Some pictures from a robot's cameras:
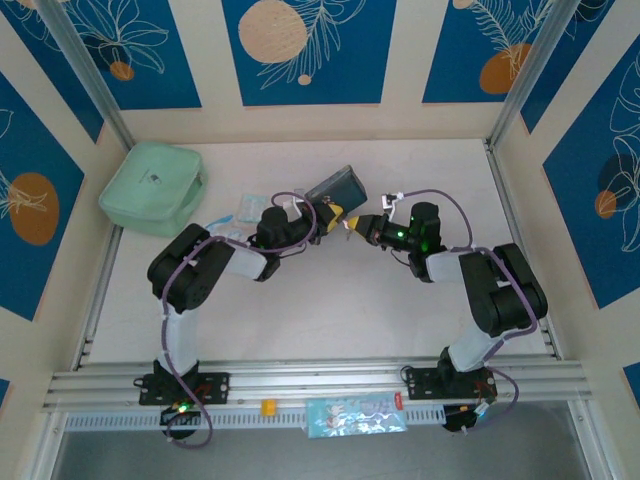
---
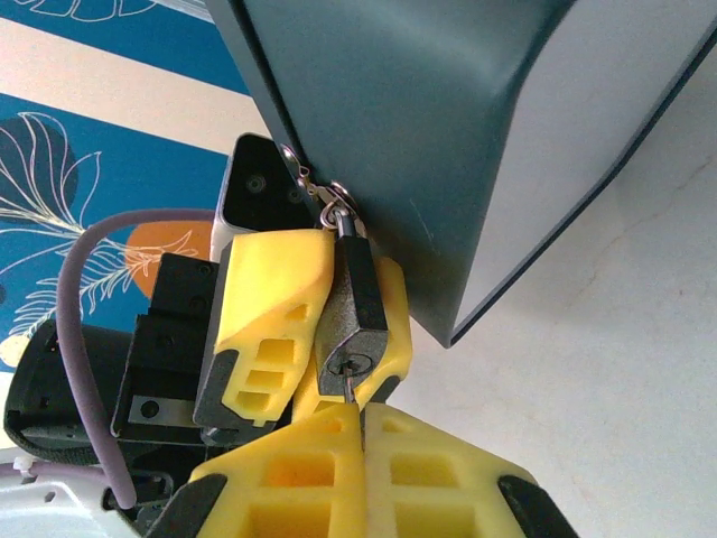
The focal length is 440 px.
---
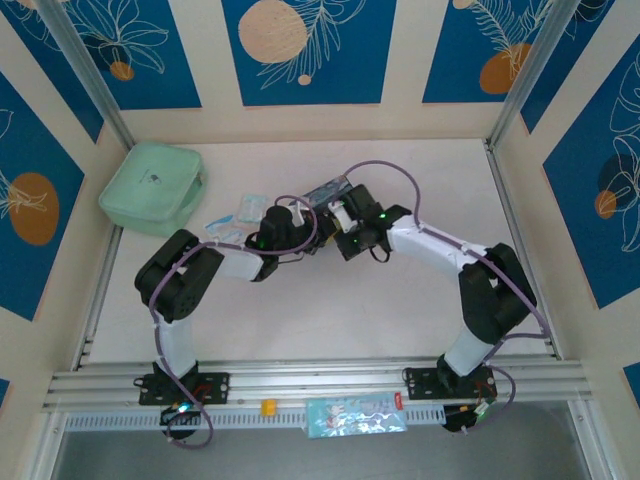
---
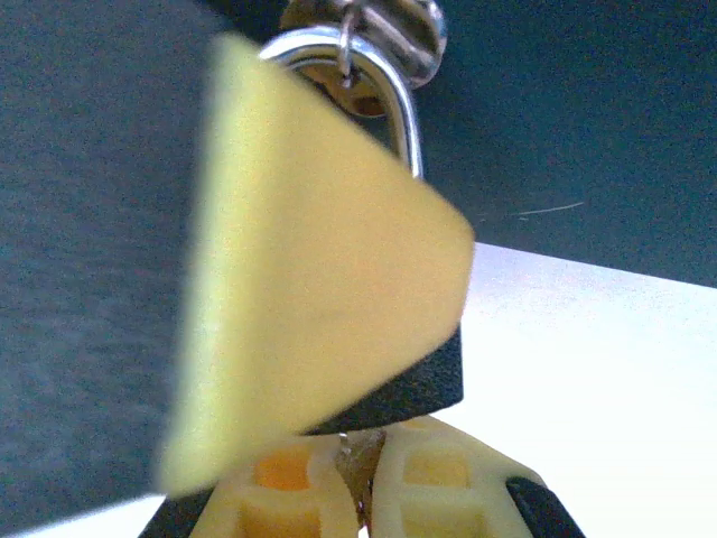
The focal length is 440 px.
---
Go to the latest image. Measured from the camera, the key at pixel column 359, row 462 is 7.0 cm away.
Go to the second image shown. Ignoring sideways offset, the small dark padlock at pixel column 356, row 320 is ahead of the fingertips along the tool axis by 1.1 cm.
